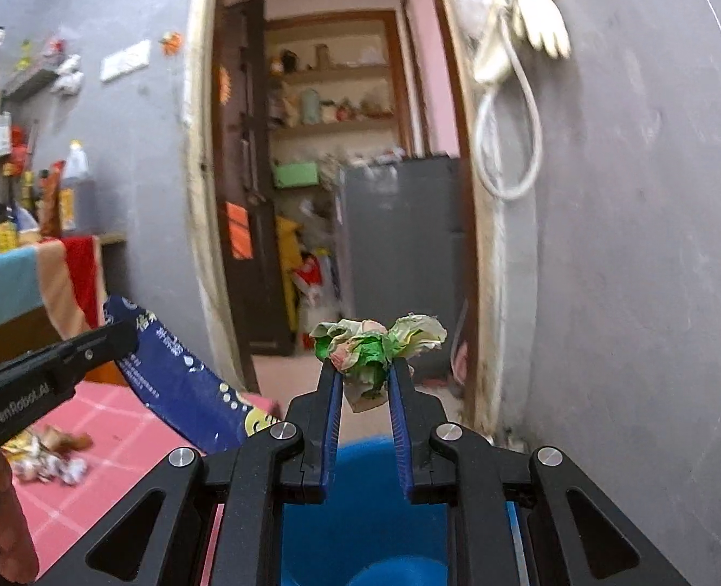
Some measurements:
**Question:** Depth estimate for the point at (142,526), please. [cm]
**Answer:** 4.5 centimeters.

**Question:** How far is the point at (597,67) from me, looking through this camera in cm?
**Answer:** 38.1 centimeters.

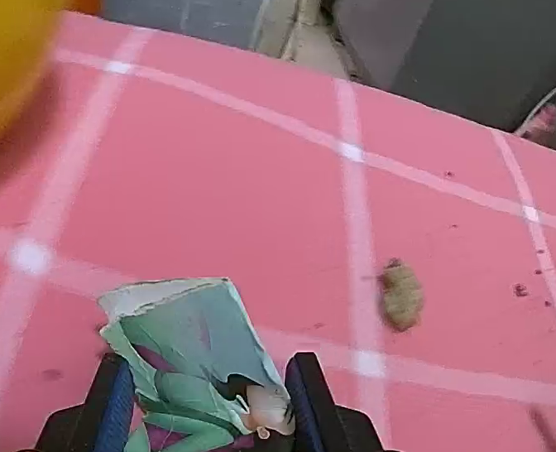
**Question:** Depth estimate for the point at (317,309), please. [cm]
**Answer:** 16.0 centimeters.

**Question:** How far is the point at (404,200) from me, looking through this camera in cm?
**Answer:** 21.4 centimeters.

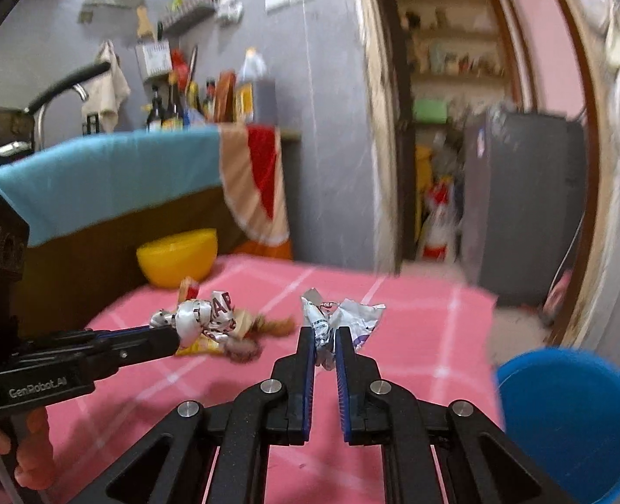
**Question:** Depth estimate for the point at (168,171), please. [cm]
**Answer:** 38.1 centimeters.

**Question:** How far is the point at (537,292) from me, looking through this camera in cm?
**Answer:** 85.7 centimeters.

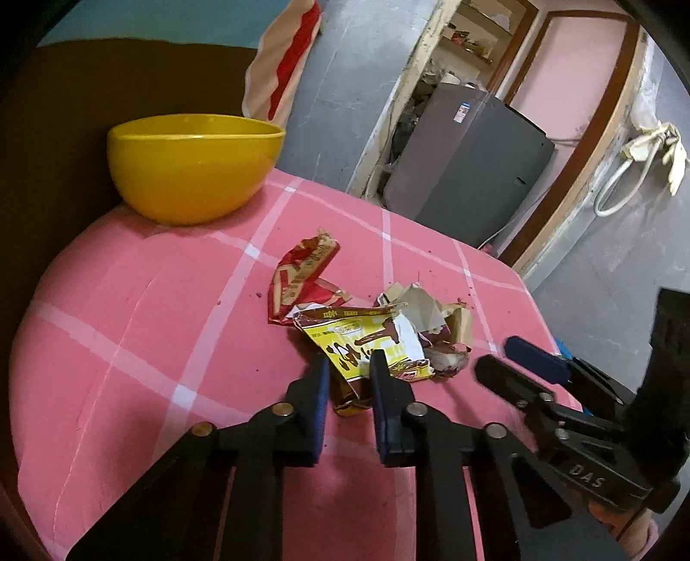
**Question:** Depth estimate for the point at (457,297), please. [cm]
**Answer:** 24.1 centimeters.

**Question:** How far is the point at (401,352) from me, looking through this camera in cm?
**Answer:** 14.3 centimeters.

